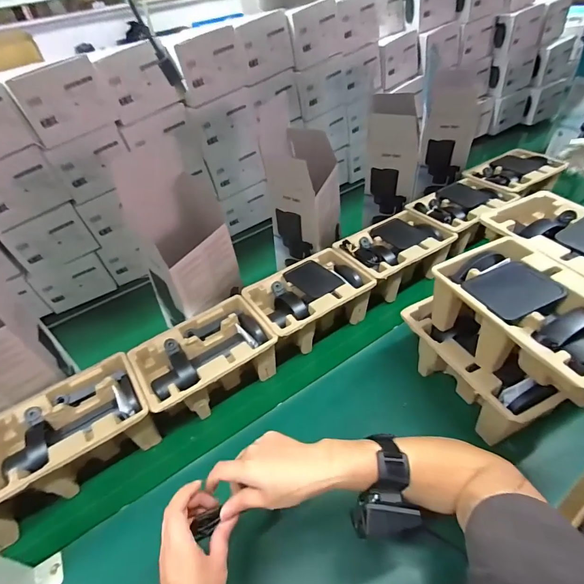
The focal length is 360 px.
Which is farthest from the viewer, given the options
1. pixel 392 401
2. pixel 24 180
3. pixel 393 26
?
pixel 393 26

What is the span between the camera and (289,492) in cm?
34.5

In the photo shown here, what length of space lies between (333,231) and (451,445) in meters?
0.55

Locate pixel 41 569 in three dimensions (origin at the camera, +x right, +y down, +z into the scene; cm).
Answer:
(-33.7, 37.2, 45.3)

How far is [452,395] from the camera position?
593 mm

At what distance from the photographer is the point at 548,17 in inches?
50.64

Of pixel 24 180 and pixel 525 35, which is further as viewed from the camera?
pixel 525 35

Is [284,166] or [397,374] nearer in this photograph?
[397,374]

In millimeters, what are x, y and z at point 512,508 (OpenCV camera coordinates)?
(194, 191, 315)

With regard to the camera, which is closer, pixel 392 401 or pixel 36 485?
pixel 36 485

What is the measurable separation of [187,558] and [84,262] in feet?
2.28

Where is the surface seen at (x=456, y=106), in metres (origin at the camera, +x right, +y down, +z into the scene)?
(0.404, -0.456, 0.905)

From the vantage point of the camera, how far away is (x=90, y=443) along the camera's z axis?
0.48m

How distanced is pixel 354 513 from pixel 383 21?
1.28 meters

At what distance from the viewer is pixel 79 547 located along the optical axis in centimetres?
47.6

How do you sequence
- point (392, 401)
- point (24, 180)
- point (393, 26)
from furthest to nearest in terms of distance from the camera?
point (393, 26)
point (24, 180)
point (392, 401)

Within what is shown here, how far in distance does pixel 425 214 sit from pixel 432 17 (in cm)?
71.7

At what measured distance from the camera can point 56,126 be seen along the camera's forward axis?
648mm

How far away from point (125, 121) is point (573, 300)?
82.7 cm

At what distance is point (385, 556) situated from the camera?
0.44m

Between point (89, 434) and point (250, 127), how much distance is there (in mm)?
745

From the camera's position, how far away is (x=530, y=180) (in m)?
0.91

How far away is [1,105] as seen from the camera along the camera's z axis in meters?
0.60
